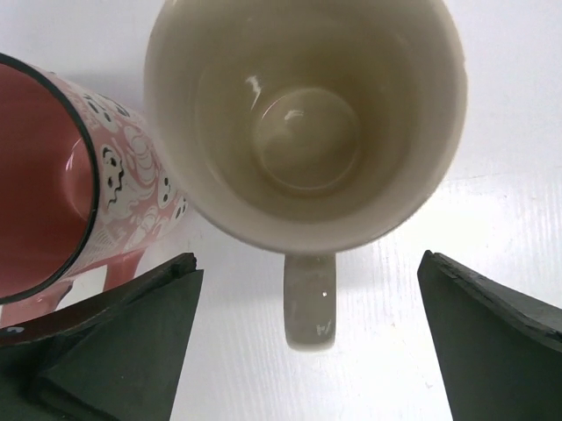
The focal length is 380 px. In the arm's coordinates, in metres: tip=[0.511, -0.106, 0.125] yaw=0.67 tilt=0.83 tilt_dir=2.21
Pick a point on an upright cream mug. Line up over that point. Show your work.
Upright cream mug: pixel (305, 122)
Spot straight below the gripper: (308, 264)
Error right in the picture ≈ -0.001 m
Error up in the picture ≈ 0.073 m
Picture right, in the arm's axes = (cos(yaw), sin(yaw)) = (cos(0.67), sin(0.67)) = (0.784, 0.621)
Picture up, in the arm's axes = (-sin(yaw), cos(yaw)) = (-0.621, 0.784)
Move = error right × picture right + error up × picture up = -0.001 × (0.784, 0.621) + 0.073 × (-0.621, 0.784) = (-0.046, 0.057) m
Goal = tip + move = (0.511, -0.106) + (-0.046, 0.057) = (0.465, -0.049) m
Distance to move = √((-0.046)² + 0.057²) = 0.073 m
Already lined up (within 0.02 m)? 0.073 ≥ 0.02, so no
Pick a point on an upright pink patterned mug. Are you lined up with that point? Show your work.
Upright pink patterned mug: pixel (19, 175)
Spot straight below the gripper: (308, 264)
Error right in the picture ≈ -0.147 m
Error up in the picture ≈ 0.039 m
Picture right, in the arm's axes = (cos(yaw), sin(yaw)) = (cos(0.67), sin(0.67)) = (0.784, 0.621)
Picture up, in the arm's axes = (-sin(yaw), cos(yaw)) = (-0.621, 0.784)
Move = error right × picture right + error up × picture up = -0.147 × (0.784, 0.621) + 0.039 × (-0.621, 0.784) = (-0.139, -0.061) m
Goal = tip + move = (0.511, -0.106) + (-0.139, -0.061) = (0.372, -0.167) m
Distance to move = √((-0.139)² + (-0.061)²) = 0.152 m
Lined up (within 0.02 m)? 0.152 ≥ 0.02, so no
